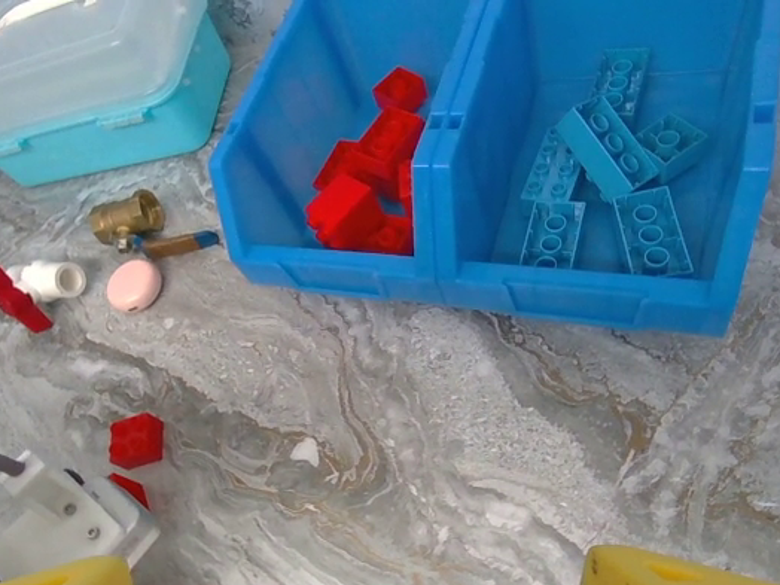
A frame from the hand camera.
Input: In the image, should the red lego at column 134, row 435 move up or down to reach the light blue brick at column 654, row 244?
(A) down
(B) up
Output: B
Input: For reaching the red lego at column 134, row 435, does the bright blue plastic bin at column 538, row 48 go up or down in the picture?
(A) down
(B) up
Output: A
Input: If the gripper fingers can only open to 2 cm, is the red lego at column 134, row 435 too wide to fit between them?
(A) Yes
(B) No
Output: A
Input: Imagine someone sliding the red lego at column 134, row 435 over to the light blue brick at column 654, row 244. Right or left, in the image?
(A) left
(B) right
Output: B
